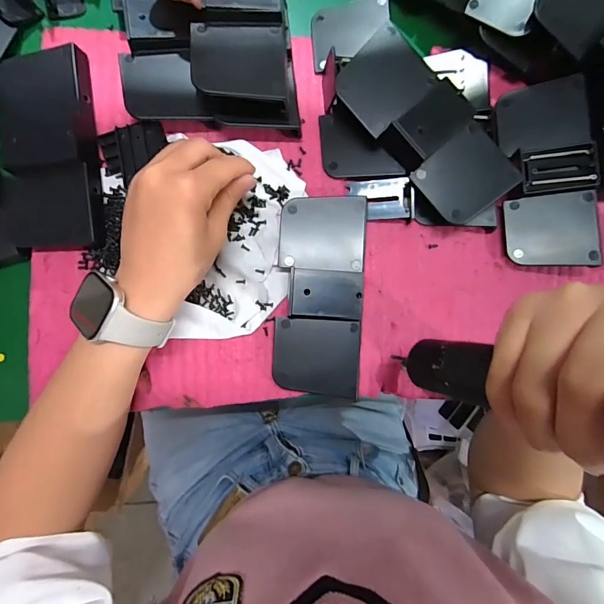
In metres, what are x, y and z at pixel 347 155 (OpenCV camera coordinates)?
(0.040, -0.131, 0.332)

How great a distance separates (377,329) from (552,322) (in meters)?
0.18

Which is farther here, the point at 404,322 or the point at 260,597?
the point at 404,322

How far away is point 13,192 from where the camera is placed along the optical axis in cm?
30.1

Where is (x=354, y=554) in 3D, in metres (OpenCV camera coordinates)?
(0.036, 0.172, 0.253)

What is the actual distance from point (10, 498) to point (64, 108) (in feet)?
0.97

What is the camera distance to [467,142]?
1.000ft

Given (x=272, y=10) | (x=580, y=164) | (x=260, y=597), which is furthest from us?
(x=580, y=164)

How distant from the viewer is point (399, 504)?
31.3cm

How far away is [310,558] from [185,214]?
24.6cm

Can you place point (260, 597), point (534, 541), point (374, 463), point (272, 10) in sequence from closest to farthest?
point (260, 597), point (534, 541), point (272, 10), point (374, 463)

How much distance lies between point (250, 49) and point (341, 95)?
0.08m

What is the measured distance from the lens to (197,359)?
1.027 feet

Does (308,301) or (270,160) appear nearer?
(308,301)

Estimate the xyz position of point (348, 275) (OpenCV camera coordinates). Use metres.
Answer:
(0.037, -0.021, 0.293)

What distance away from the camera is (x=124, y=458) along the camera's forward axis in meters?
0.77

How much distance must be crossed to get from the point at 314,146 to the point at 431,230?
0.427 feet

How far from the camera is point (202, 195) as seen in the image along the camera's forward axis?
237mm

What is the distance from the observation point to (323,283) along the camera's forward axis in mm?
292

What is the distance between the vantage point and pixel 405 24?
1.179ft

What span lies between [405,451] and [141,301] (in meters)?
0.44

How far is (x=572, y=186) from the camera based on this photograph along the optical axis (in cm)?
31.3
